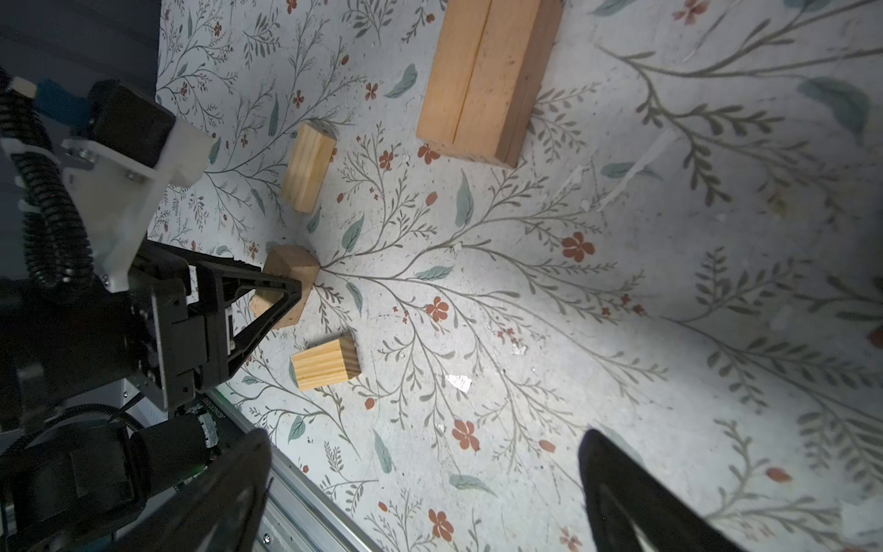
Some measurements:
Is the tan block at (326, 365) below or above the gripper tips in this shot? above
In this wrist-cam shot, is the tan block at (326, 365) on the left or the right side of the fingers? left
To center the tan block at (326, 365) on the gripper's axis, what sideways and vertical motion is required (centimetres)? left 7.3cm, down 7.9cm
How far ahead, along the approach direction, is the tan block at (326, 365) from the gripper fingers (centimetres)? ~11.9cm
